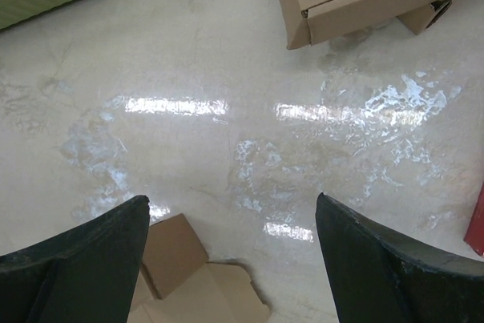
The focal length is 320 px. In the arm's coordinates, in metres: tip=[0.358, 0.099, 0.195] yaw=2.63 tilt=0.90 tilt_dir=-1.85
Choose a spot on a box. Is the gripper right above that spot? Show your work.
Box: at (328, 2)
Spot straight below the gripper: (282, 178)
Offset right in the image: about 0.043 m
Offset up in the image: about 0.113 m
Image right, in the arm's axes = (cos(yaw), sin(yaw)) = (cos(2.63), sin(2.63)) = (-0.872, 0.490)
Image up, in the arm's axes = (-sin(yaw), cos(yaw)) = (-0.490, -0.872)
Move = offset right * image right + offset up * image up = 0.043 * (-0.872, 0.490) + 0.113 * (-0.490, -0.872) = (-0.093, -0.077) m
Target = tip + move = (0.358, 0.099) + (-0.093, -0.077) = (0.265, 0.022) m
Length of the move = sqrt((-0.093)^2 + (-0.077)^2) = 0.121 m
Lined up (within 0.02 m)? 0.121 >= 0.02, so no
